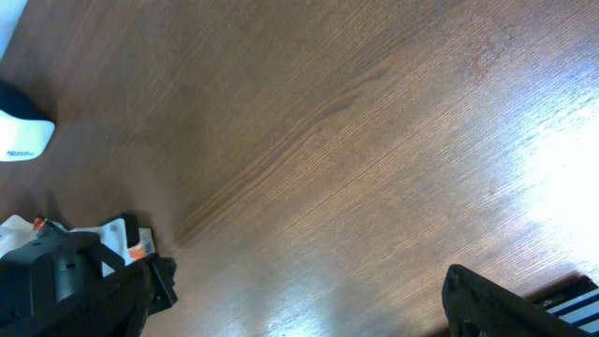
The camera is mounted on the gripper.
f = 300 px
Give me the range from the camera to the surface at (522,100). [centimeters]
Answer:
Maybe 30.8 centimetres.
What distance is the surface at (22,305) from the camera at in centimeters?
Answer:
Roughly 23.8 centimetres from the viewpoint.
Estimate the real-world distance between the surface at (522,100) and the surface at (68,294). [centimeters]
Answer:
They're about 46.3 centimetres apart.
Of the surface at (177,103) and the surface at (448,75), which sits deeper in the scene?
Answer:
The surface at (177,103) is deeper.
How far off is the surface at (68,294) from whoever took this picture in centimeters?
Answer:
25.5 centimetres, roughly.
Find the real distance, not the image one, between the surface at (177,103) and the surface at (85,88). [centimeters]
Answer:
They're about 15.7 centimetres apart.
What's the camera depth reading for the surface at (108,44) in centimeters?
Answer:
41.7 centimetres from the camera.
